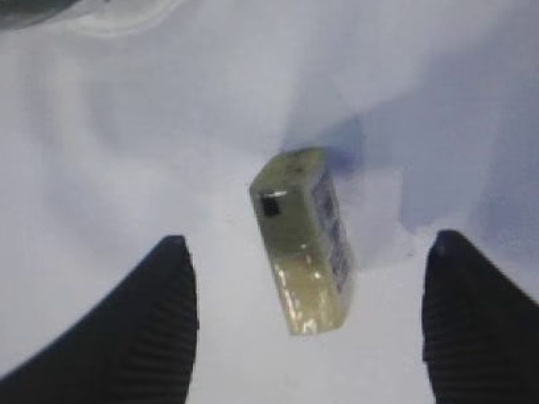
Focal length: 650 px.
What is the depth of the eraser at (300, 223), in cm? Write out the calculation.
Actual size ≈ 3.8 cm
Opposite edges: (283, 154), (327, 330)
Size in pixels = √((327 − 283)² + (330 − 154)²) = 181 px
Depth = focal length × actual size / size in pixels = 650 × 3.8 / 181 = 13.6 cm
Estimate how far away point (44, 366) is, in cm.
7.7
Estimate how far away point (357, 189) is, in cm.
14.5
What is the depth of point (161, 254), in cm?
10.7
